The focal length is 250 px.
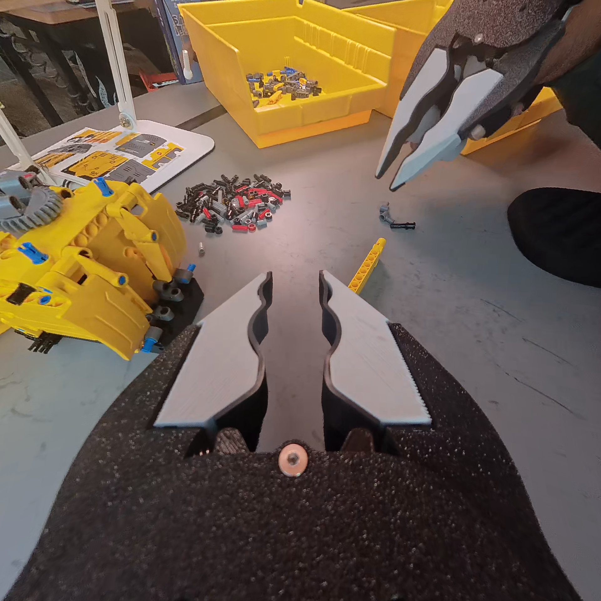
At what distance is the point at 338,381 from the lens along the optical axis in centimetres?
7.4

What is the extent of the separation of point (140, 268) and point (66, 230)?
0.044 m

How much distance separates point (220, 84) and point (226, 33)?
0.153 metres

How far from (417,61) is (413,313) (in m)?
0.221

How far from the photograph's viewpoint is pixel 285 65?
1.683ft

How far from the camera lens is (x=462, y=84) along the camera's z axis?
19.9cm

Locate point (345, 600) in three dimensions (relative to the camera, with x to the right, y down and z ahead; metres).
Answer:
(0.007, 0.044, 0.037)

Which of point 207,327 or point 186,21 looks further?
point 186,21

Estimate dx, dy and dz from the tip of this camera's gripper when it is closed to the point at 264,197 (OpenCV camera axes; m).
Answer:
(-0.040, -0.101, 0.130)

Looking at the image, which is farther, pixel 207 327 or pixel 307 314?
pixel 307 314

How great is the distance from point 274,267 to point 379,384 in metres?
0.177

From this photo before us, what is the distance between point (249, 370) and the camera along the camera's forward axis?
0.077 meters

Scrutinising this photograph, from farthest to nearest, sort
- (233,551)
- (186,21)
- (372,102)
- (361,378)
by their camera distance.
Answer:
(186,21), (372,102), (361,378), (233,551)

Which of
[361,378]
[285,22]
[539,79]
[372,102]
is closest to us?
[361,378]

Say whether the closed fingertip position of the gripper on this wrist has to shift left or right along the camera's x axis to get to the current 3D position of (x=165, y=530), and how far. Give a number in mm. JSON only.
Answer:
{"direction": "left", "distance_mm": 23}

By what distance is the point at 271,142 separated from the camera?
1.150 feet

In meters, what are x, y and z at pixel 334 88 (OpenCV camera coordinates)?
(0.059, -0.369, 0.439)

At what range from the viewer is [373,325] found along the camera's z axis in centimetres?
9.5

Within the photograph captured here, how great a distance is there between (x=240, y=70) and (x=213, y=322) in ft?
1.044

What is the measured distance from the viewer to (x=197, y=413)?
6.5 centimetres

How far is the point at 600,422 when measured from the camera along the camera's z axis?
16.3cm

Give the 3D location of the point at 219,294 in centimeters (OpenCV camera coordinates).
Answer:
(-7.0, -0.5, 21.8)

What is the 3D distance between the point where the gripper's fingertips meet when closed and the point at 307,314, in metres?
0.061

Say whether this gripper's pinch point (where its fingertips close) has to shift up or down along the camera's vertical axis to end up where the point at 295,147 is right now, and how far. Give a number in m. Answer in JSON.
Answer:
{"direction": "up", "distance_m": 0.202}

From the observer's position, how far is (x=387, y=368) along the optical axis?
0.078 m

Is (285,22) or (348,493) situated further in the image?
(285,22)

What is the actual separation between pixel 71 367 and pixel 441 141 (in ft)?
1.107
